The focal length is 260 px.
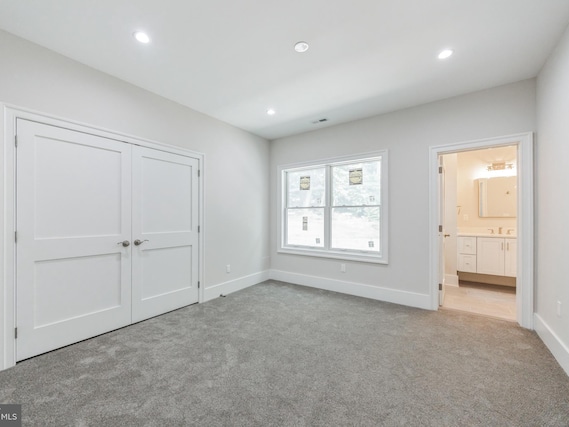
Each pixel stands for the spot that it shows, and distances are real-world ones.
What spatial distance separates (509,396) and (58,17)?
4342 millimetres

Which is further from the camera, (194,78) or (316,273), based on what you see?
(316,273)

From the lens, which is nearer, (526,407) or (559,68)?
(526,407)

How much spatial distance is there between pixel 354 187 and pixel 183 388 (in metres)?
3.56

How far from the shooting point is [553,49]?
249 cm

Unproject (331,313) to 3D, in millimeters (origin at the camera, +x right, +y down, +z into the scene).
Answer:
(591, 1284, 3369)

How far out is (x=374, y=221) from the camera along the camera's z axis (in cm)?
414

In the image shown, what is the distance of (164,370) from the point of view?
2.08 meters

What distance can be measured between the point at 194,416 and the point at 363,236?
334cm

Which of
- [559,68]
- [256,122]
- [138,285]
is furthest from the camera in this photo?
[256,122]

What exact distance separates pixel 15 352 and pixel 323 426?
8.47 feet

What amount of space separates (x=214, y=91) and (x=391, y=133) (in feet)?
8.34

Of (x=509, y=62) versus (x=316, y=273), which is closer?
(x=509, y=62)

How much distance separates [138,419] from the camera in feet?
5.15

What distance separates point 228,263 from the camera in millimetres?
4204

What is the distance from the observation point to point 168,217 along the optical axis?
334 centimetres

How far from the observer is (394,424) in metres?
1.60

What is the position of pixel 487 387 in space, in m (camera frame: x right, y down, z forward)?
(1.47, 1.27, 1.97)

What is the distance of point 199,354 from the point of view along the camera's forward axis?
7.68 ft

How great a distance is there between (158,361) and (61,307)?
1.13m

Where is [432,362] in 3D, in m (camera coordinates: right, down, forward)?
(1.26, 1.28, 2.29)

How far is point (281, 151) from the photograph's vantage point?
16.5 ft

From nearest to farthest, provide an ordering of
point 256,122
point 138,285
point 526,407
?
1. point 526,407
2. point 138,285
3. point 256,122
